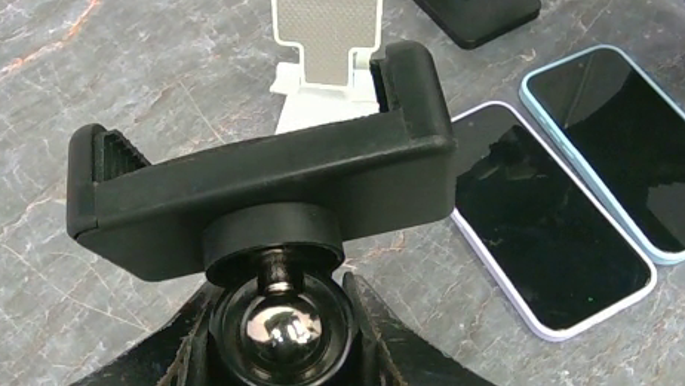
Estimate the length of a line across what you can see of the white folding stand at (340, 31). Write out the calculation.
Real span ≈ 6.4 cm
Edges: (275, 31), (380, 31)
Span in the image = 380 - 275 = 105 px
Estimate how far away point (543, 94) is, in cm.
37.9
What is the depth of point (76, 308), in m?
0.358
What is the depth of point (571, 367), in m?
0.304
